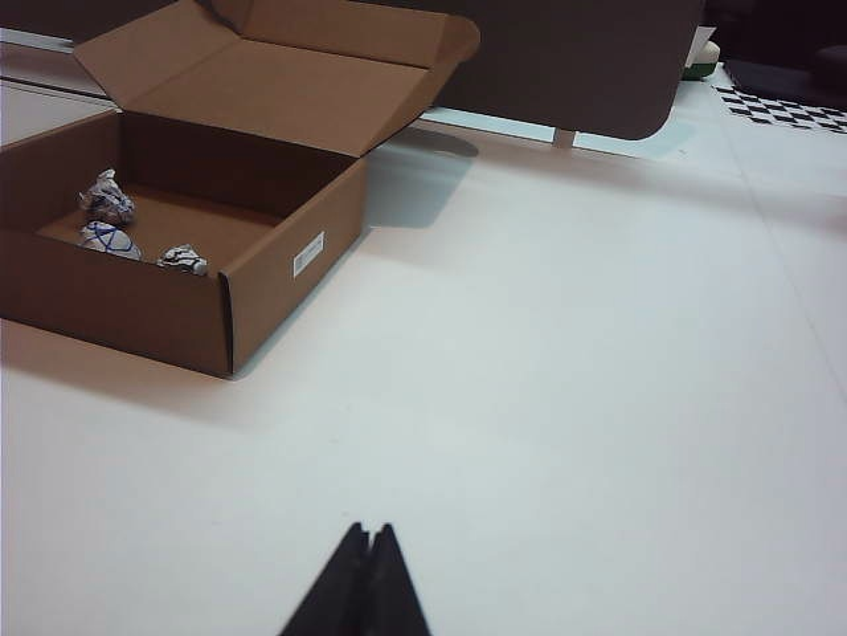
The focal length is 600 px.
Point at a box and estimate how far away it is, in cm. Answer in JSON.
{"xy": [257, 102], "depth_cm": 48.3}
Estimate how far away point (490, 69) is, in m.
0.657
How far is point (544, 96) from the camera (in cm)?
65.8
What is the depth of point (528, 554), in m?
0.248
